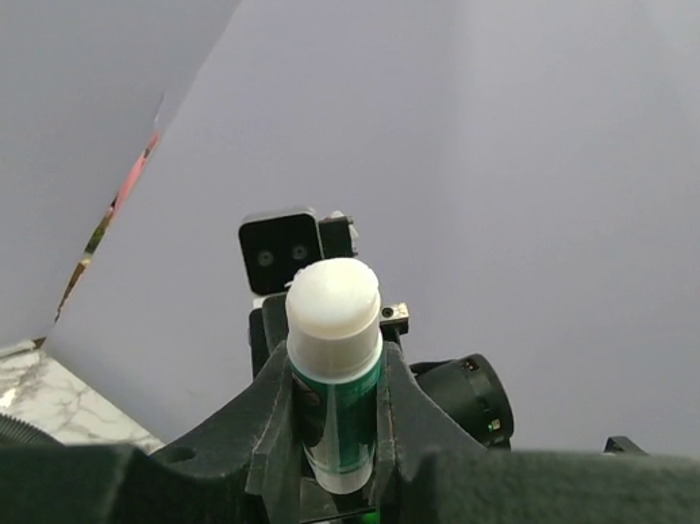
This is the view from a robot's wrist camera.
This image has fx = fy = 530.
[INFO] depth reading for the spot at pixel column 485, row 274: 74.0 cm
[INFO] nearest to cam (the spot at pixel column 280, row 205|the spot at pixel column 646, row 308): the spot at pixel column 646, row 308
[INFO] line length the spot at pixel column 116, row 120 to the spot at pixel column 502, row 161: 53.7 cm
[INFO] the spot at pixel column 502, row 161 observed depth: 72.5 cm
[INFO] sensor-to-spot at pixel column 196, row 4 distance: 75.7 cm
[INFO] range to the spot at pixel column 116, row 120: 75.5 cm
